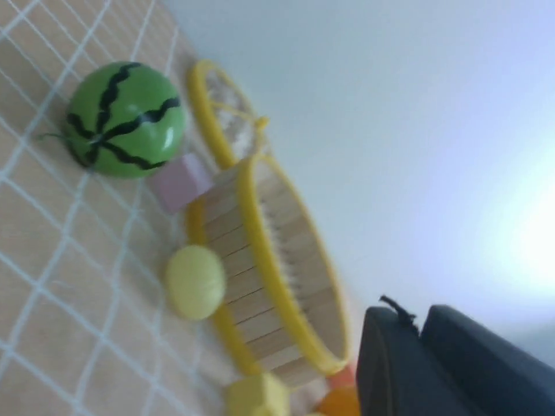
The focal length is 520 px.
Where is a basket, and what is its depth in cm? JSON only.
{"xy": [278, 318], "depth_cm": 41.2}
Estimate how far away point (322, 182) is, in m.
0.885
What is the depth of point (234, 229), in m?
0.427
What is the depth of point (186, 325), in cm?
38.3
